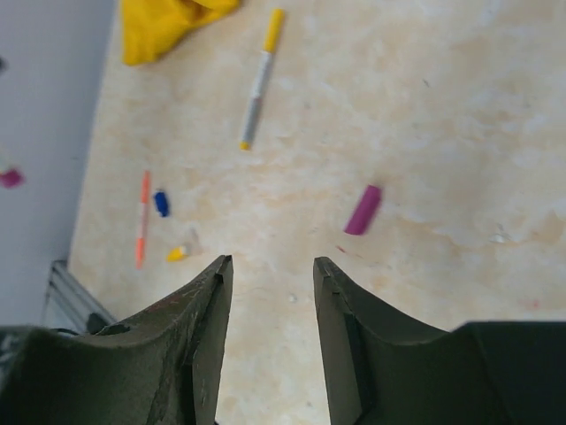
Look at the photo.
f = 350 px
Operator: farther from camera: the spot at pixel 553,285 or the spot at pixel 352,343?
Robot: Measured from the camera, the farther of the spot at pixel 553,285 and the spot at pixel 352,343 is the spot at pixel 553,285.
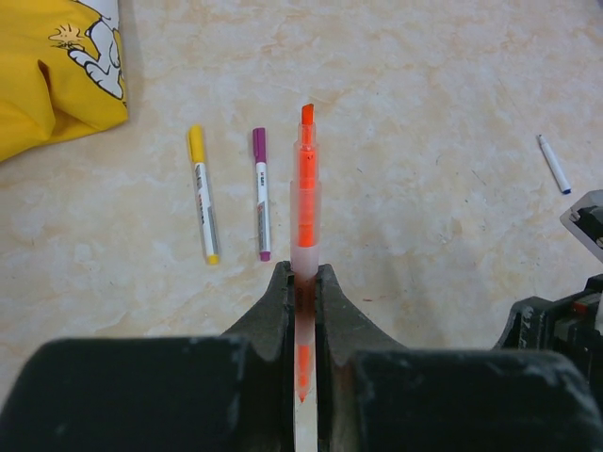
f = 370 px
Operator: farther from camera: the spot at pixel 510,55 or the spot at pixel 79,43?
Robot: Measured from the camera, the farther of the spot at pixel 510,55 and the spot at pixel 79,43 is the spot at pixel 510,55.
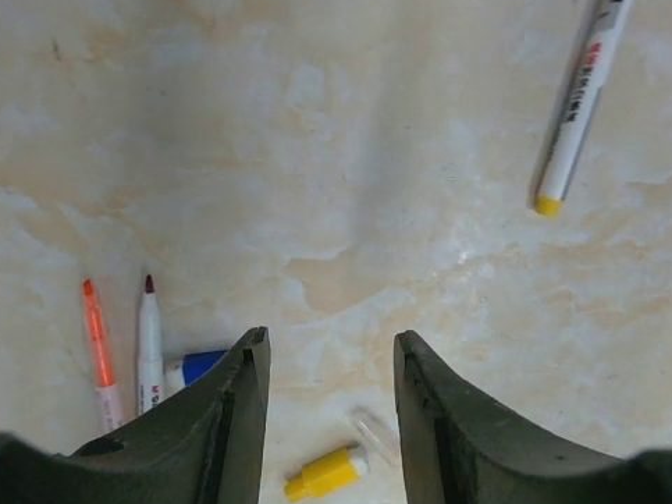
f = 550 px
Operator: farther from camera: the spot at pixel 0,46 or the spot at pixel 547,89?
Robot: Measured from the camera, the farther of the spot at pixel 0,46 and the spot at pixel 547,89 is the spot at pixel 547,89.
